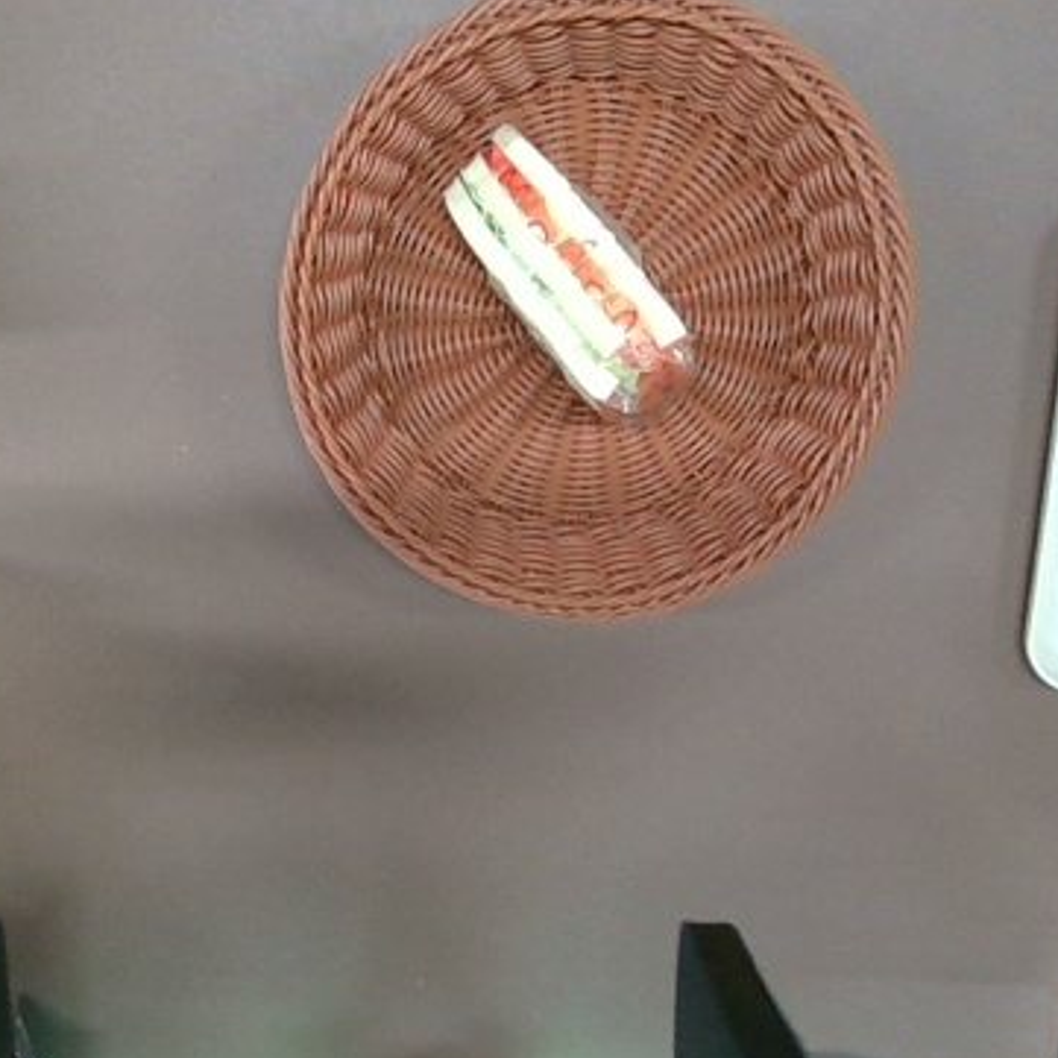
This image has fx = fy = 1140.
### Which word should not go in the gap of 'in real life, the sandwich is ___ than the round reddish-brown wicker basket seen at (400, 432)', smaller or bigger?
bigger

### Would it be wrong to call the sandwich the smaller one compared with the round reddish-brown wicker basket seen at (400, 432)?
no

